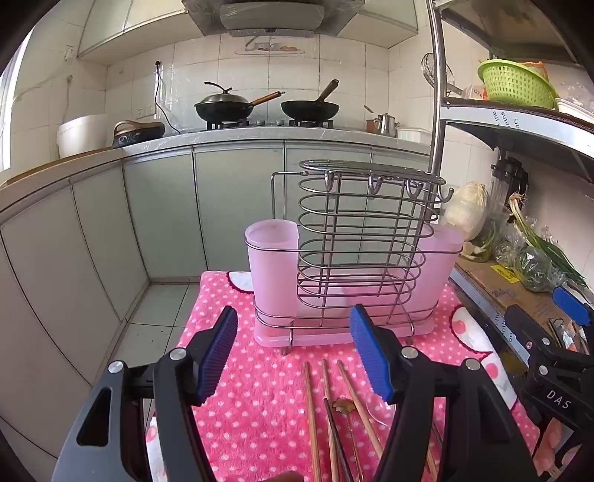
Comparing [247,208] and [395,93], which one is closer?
[247,208]

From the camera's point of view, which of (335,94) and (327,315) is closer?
(327,315)

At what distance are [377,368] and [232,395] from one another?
0.762ft

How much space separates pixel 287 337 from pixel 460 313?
318mm

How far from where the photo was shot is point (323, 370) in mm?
269

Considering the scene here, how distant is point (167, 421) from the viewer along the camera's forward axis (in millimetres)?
41

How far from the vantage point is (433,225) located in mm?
270

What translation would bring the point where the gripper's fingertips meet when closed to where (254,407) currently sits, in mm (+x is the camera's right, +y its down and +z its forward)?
(-48, 149, 89)

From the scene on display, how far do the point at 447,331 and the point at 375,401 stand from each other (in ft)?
0.628

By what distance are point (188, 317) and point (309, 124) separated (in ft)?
3.874

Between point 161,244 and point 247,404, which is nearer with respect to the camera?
point 247,404

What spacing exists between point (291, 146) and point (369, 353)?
954 millimetres

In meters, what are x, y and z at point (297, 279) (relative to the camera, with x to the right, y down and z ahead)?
(0.003, 0.033, 0.271)

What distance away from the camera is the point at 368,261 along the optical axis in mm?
1237

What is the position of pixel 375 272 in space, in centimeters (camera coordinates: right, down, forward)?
(14.3, 3.8, 39.2)

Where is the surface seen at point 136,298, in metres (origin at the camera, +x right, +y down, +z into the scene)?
(-0.830, 0.245, 0.969)

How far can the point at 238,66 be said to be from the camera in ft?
3.608

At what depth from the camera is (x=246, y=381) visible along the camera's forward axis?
0.251 metres

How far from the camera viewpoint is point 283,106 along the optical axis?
106.2cm

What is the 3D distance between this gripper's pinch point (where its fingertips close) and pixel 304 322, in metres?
0.176

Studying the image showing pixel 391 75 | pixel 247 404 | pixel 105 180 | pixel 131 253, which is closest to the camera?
pixel 247 404

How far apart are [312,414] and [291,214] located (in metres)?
0.915

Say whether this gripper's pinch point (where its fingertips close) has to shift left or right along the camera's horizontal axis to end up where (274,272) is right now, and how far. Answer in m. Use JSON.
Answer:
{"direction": "left", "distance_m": 0.022}

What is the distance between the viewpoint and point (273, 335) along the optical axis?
0.287 metres

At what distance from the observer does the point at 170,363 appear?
0.212 feet

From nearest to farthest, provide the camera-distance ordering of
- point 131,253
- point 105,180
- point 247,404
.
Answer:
point 247,404
point 105,180
point 131,253

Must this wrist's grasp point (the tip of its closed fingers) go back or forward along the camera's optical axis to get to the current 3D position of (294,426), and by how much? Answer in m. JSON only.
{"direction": "forward", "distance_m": 0.071}
